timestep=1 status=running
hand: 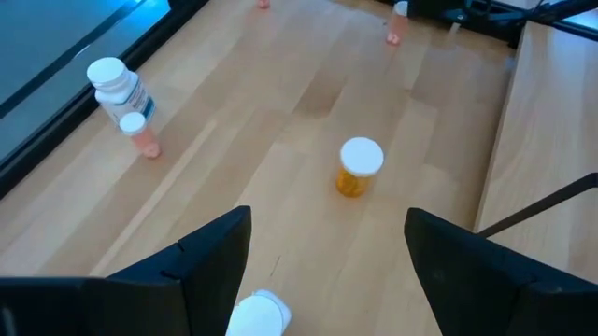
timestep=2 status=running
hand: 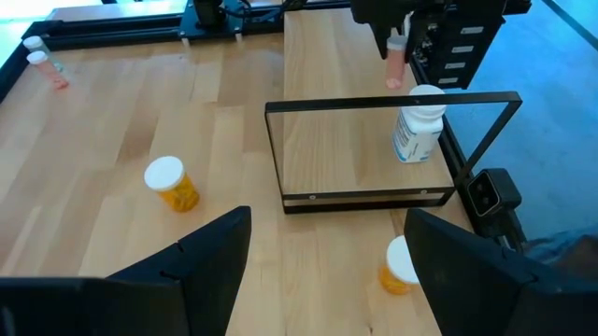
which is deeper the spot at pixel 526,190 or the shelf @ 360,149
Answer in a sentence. The spot at pixel 526,190 lies farther out.
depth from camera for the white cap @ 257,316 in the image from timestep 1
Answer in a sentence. The white cap @ 257,316 in the image from timestep 1 sits about 22.4 cm away.
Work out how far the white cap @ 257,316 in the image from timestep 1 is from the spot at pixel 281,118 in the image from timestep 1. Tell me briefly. Looks like 26.2 cm.
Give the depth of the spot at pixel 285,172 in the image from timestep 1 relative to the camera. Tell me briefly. Estimated at 37.7 cm.
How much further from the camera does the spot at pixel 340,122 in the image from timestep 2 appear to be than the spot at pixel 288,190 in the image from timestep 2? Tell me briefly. 5.8 cm farther.
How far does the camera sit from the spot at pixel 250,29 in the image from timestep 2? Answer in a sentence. It's 60.6 cm away.
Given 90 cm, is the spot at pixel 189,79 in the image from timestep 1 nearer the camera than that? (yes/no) yes
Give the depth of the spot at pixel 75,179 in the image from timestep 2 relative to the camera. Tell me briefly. 42.7 cm, roughly.
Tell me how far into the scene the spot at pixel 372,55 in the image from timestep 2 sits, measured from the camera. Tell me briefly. Depth: 48.9 cm.
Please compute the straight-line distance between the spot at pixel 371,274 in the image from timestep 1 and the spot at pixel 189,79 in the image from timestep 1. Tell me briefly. Straight line: 36.4 cm.
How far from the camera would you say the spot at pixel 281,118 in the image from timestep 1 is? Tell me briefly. Depth: 41.6 cm.
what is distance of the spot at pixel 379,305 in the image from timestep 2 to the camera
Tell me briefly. 31.9 cm.
